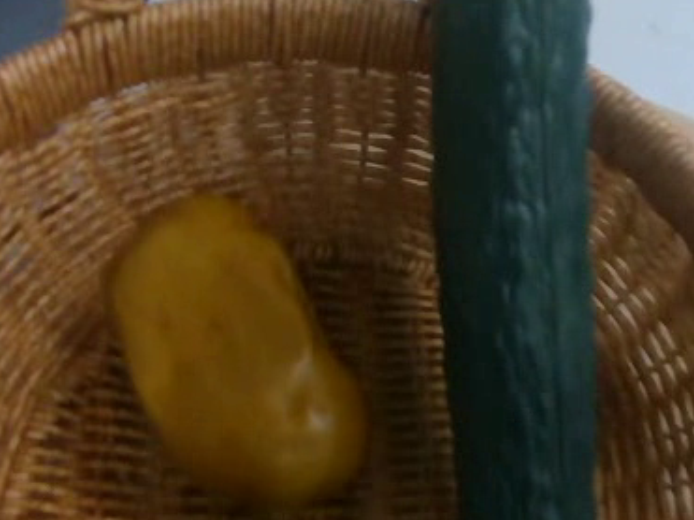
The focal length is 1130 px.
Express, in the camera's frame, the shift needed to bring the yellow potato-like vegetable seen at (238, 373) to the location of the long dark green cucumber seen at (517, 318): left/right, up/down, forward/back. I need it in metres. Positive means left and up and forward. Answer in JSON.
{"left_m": -0.068, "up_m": 0.012, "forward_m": -0.025}
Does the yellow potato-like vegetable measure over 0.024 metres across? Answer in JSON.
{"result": true}
